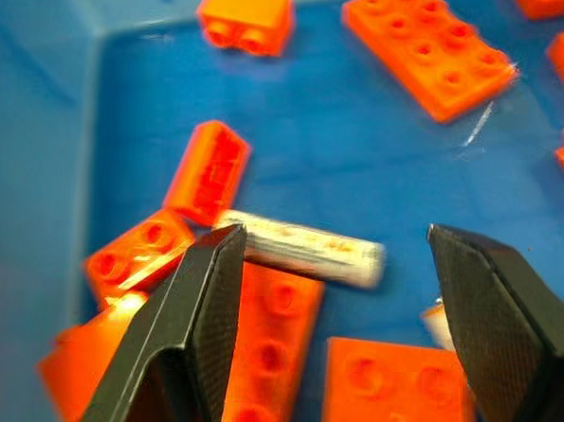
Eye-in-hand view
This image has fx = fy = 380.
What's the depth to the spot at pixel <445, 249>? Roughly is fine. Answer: I'd say 92 mm.
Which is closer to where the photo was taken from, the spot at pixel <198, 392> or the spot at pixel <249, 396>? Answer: It's the spot at pixel <198, 392>.
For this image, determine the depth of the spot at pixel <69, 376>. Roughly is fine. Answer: Looks like 95 mm.
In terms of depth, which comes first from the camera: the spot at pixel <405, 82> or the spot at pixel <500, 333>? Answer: The spot at pixel <500, 333> is closer to the camera.
